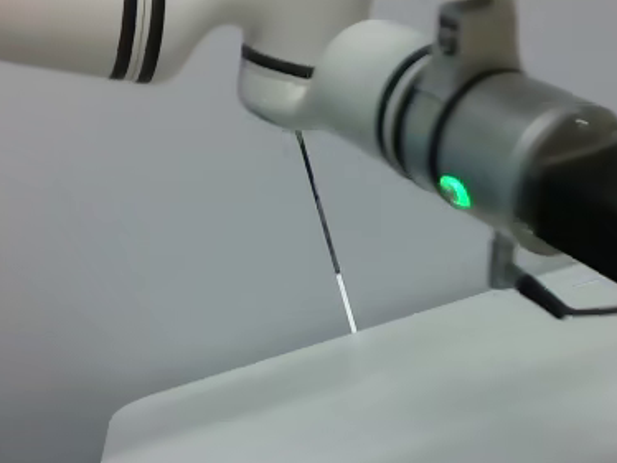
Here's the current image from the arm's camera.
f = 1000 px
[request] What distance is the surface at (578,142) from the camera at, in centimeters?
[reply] The surface at (578,142) lies at roughly 38.0 centimeters from the camera.
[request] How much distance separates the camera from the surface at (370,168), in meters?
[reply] The surface at (370,168) lies at roughly 0.842 meters from the camera.
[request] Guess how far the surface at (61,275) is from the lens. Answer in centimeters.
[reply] The estimated depth of the surface at (61,275) from the camera is 83.7 centimeters.
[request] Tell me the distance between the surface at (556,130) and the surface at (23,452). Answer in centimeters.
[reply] A straight line from the surface at (556,130) to the surface at (23,452) would be 63.6 centimeters long.
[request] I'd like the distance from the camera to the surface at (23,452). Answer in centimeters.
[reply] The camera is separated from the surface at (23,452) by 86.8 centimeters.
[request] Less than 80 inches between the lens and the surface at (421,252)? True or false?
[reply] True
